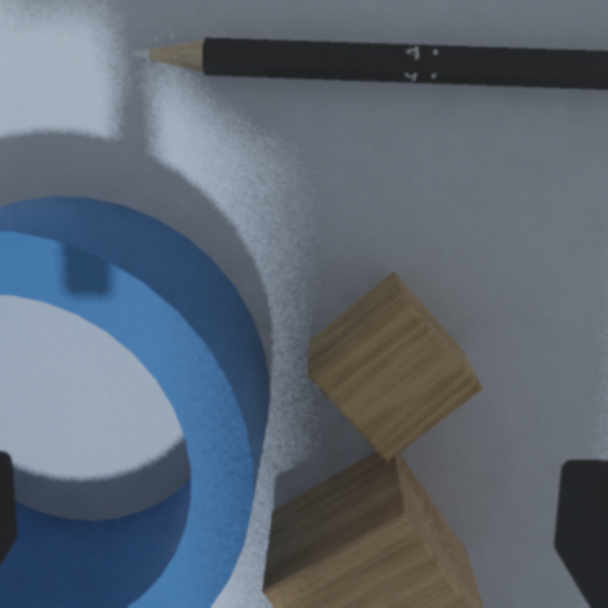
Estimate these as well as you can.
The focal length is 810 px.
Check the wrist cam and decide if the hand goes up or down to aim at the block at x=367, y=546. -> down
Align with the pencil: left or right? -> right
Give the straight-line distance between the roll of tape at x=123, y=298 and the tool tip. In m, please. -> 0.064
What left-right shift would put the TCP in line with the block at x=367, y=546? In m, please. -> 0.018 to the right
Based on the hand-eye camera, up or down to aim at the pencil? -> up
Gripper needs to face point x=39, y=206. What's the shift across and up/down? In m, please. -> 0.055 to the left; 0.026 up
